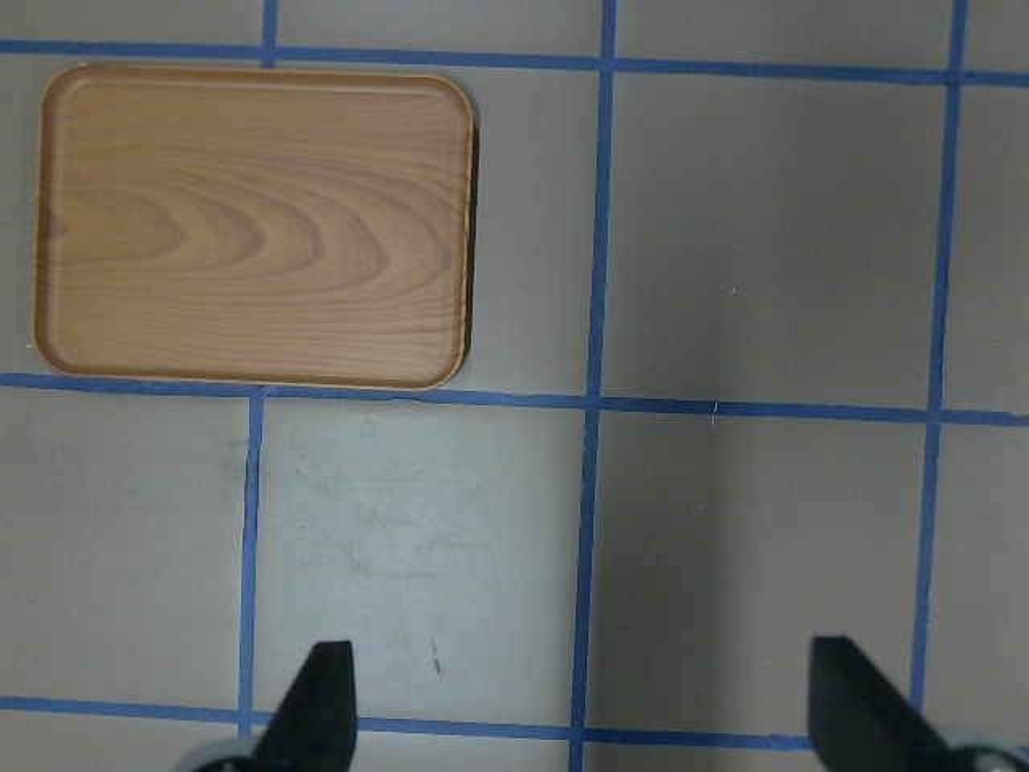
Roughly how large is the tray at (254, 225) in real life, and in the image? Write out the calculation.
True size: about 31.0 cm
Edge pixels: (37, 218), (468, 234)
Size in pixels = sqrt((468 - 37)^2 + (234 - 218)^2) = 431 px
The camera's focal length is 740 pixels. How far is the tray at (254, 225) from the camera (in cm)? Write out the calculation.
Depth = focal length * true size / size in pixels = 740 * 31.0 / 431 = 53.2 cm
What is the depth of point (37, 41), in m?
0.53
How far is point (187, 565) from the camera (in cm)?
53.9
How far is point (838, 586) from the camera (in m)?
0.53
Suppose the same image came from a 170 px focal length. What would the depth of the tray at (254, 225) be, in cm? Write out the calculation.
Depth = focal length * true size / size in pixels = 170 * 31.0 / 431 = 12.2 cm
